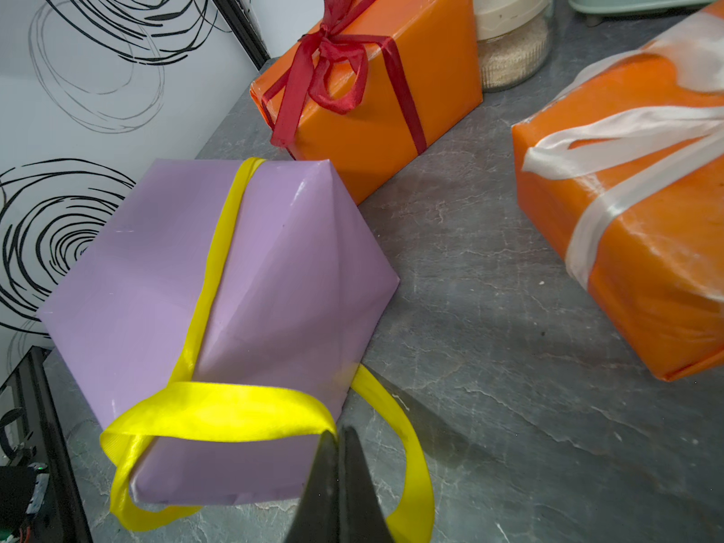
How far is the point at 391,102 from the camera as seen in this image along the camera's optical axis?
0.268 m

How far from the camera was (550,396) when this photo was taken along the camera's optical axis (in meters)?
0.188

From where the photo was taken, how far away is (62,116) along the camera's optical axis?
47.1 centimetres

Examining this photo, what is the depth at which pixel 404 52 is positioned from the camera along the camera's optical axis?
24.8cm

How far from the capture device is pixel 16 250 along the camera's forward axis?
1.514ft

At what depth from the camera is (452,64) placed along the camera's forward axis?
0.274 m

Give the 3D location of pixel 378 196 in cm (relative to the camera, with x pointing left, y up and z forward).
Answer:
(-1.6, 7.4, 32.2)

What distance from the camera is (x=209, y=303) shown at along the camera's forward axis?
139 millimetres

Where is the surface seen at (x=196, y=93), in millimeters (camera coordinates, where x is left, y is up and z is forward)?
(359, 359, 625)

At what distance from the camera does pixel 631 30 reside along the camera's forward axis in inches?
11.33

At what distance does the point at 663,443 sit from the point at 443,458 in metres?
0.106

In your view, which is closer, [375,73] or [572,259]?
[572,259]

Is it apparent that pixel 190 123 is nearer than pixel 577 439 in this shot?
No

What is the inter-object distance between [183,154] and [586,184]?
2.357 feet

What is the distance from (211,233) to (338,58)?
0.178 m

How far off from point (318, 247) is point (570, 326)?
16.3 cm

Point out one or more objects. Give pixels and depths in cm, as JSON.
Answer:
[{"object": "yellow ribbon", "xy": [217, 413], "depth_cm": 10.4}]

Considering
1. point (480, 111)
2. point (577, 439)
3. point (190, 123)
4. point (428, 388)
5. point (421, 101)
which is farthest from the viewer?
point (190, 123)
